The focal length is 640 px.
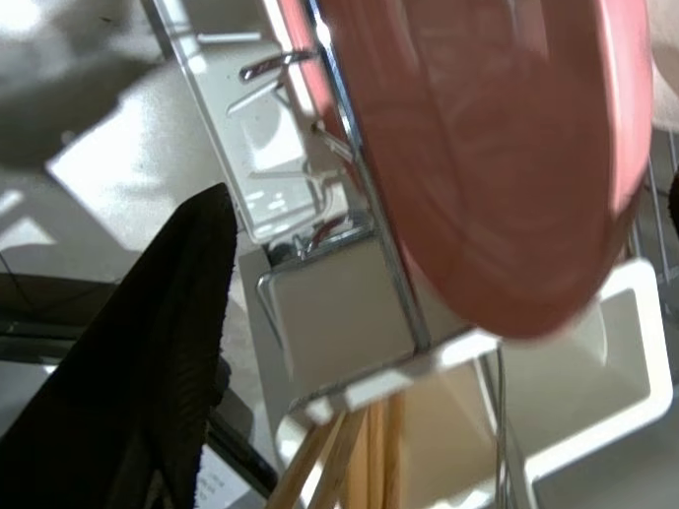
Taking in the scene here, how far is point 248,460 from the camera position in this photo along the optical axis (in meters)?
0.63

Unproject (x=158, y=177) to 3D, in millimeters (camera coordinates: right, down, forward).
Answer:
(-201, -87, 746)

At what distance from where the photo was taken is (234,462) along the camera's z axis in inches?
23.69

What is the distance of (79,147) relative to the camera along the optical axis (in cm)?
72.8

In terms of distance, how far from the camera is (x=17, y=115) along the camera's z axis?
71.1 cm

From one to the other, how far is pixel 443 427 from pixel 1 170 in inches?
24.66

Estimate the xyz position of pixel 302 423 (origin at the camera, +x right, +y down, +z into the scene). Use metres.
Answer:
(-0.013, 0.060, 0.235)

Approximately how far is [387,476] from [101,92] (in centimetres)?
59.2

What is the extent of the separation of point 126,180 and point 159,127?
7.1 cm

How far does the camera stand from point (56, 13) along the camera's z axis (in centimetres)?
68.2

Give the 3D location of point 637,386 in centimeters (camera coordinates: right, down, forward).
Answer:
(13.5, 6.0, 27.9)

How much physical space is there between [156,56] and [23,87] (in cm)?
13.8

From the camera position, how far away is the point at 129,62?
0.70 metres

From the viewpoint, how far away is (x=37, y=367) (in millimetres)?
554

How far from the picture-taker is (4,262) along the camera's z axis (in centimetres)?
75.7

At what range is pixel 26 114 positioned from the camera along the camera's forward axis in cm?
71.2
